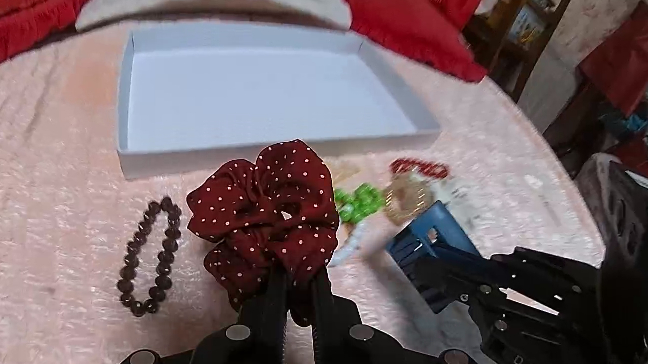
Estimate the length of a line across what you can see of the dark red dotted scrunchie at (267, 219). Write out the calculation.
Real size ~ 6.6 cm
Edge pixels: (205, 268), (338, 215)
Size in the image = sqrt((338 - 205)**2 + (268 - 215)**2) = 143 px
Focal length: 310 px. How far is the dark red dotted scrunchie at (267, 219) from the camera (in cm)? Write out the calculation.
Depth = focal length * real size / size in the image = 310 * 6.6 / 143 = 14.3 cm
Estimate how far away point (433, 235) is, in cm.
19.3
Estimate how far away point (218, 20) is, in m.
0.40
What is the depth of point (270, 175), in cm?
14.5
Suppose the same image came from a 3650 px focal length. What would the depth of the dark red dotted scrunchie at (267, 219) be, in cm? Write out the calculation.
Depth = focal length * real size / size in the image = 3650 * 6.6 / 143 = 168.5 cm
